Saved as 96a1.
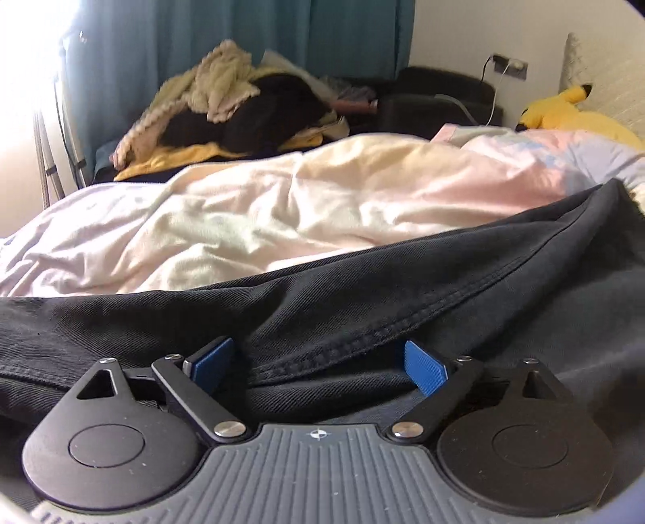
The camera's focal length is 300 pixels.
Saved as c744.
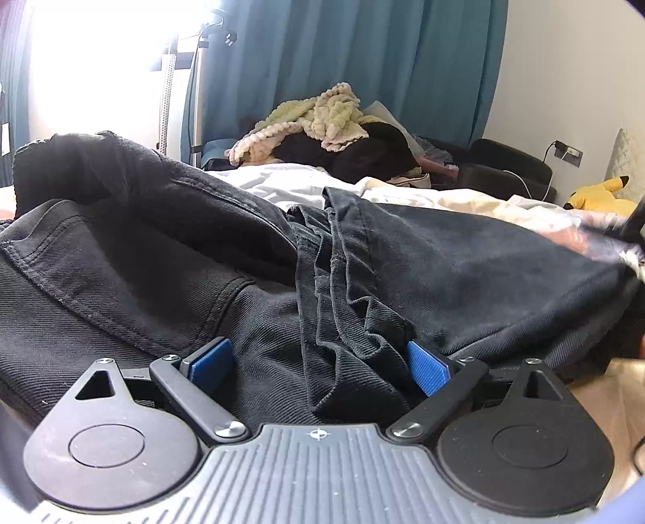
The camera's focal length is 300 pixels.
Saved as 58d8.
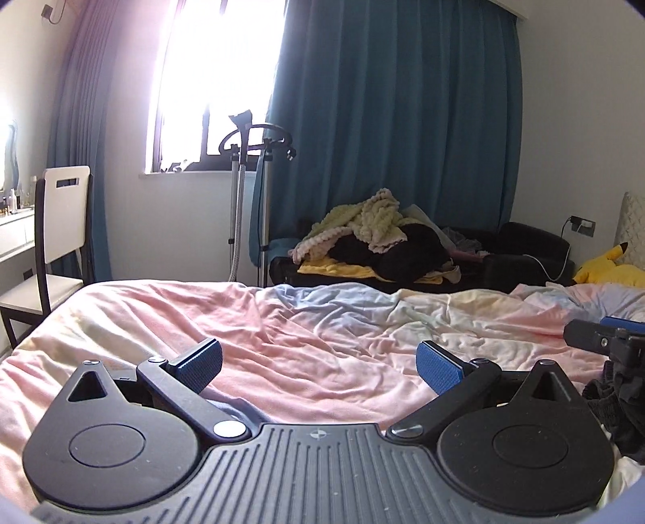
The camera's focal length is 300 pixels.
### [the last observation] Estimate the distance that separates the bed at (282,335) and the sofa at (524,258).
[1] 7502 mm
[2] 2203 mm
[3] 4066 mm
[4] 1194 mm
[4] 1194 mm

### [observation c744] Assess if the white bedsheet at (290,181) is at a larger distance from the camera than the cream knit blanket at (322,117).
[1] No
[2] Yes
[1] No

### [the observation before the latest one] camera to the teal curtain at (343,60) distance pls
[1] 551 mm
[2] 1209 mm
[2] 1209 mm

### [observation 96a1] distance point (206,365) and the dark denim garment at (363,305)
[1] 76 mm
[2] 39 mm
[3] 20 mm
[1] 76 mm

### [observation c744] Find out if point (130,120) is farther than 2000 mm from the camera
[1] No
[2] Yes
[1] No

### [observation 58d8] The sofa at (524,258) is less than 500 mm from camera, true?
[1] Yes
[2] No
[2] No

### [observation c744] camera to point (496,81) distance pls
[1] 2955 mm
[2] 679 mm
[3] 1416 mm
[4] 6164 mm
[3] 1416 mm

